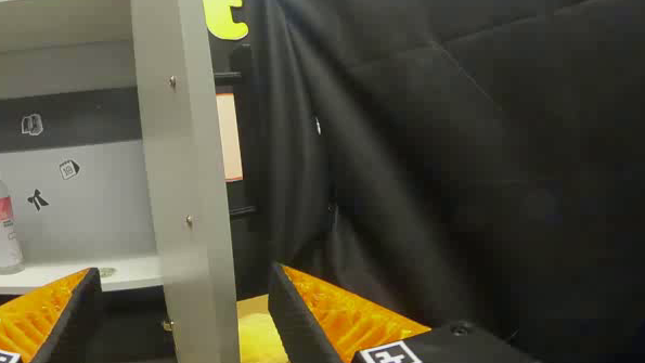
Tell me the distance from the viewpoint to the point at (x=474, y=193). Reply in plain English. It's roughly 85.7 cm from the lens.
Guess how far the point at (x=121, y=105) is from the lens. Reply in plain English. Roughly 68.0 cm.
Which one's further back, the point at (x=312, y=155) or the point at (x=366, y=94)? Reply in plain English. the point at (x=312, y=155)
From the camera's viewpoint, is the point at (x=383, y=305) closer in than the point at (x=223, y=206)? no
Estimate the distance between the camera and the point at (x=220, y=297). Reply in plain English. 20.2 cm.
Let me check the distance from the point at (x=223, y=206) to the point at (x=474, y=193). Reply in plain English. I get 81.3 cm.
